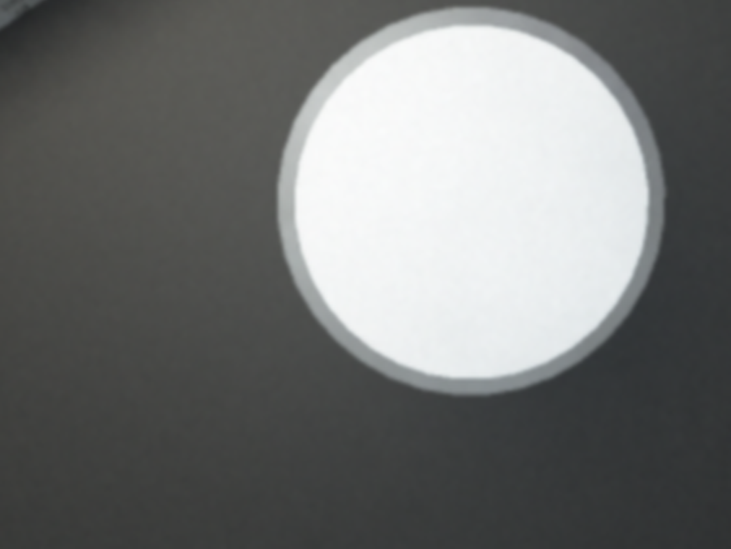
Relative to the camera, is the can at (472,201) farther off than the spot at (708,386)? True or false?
false
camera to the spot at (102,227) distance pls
0.320 m
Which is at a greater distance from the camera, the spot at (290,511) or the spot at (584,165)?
the spot at (290,511)
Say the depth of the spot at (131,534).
0.329 m
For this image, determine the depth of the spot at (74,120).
0.318 m
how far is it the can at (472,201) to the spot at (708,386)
0.144 m
